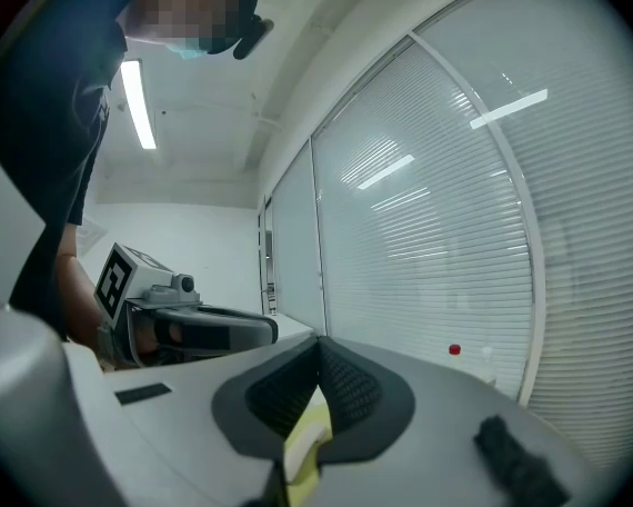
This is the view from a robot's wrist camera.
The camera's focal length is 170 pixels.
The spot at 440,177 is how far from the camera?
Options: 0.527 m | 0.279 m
0.527 m
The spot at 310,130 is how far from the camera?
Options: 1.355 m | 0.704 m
1.355 m
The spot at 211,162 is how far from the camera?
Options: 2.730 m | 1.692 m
2.730 m
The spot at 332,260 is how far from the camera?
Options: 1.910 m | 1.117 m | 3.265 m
1.117 m
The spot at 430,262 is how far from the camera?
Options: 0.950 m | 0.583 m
0.583 m
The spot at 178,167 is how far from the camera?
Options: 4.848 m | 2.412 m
2.412 m
